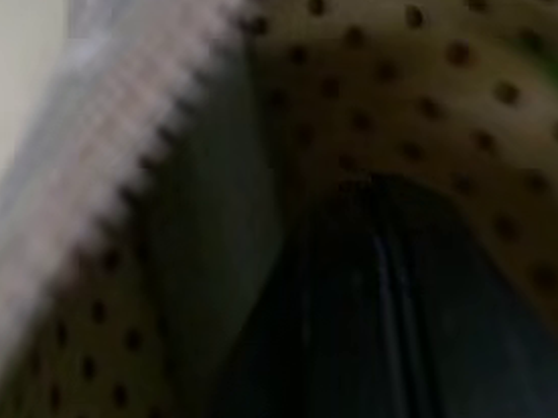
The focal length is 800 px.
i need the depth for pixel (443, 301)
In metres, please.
0.066 m
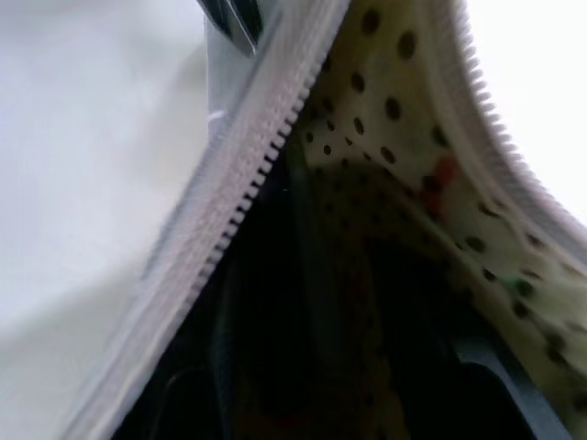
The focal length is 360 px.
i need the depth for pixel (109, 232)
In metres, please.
0.129 m
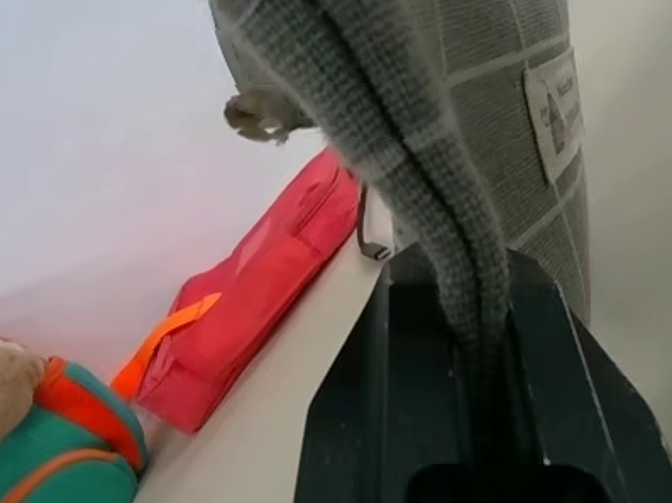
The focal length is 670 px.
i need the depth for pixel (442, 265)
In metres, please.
0.065 m
